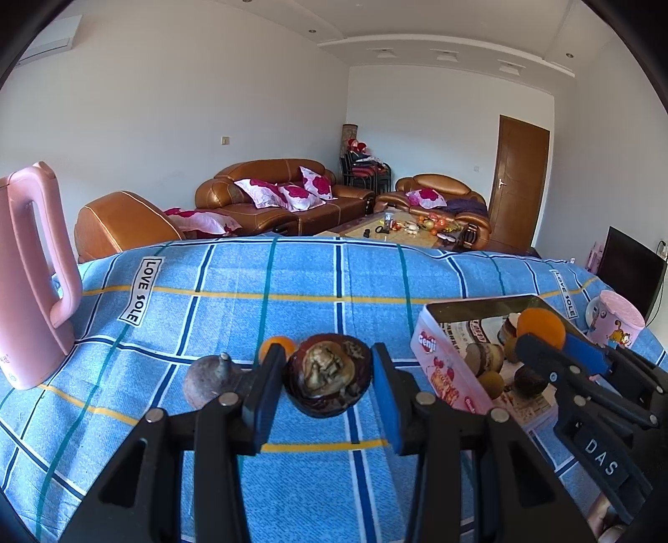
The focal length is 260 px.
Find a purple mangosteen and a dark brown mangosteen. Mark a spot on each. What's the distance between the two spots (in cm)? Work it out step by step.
Purple mangosteen: pixel (212, 379), depth ≈ 14.3 cm
Dark brown mangosteen: pixel (327, 379), depth ≈ 9.9 cm
Gap in the image plane ≈ 7.6 cm
Depth gap = 14.3 - 9.9 = 4.4 cm
Total distance = sqrt(gap in the image plane^2 + depth gap^2) = sqrt(7.6^2 + 4.4^2) = 8.8 cm
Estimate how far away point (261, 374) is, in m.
0.093
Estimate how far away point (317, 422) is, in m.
0.165
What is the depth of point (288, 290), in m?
0.270
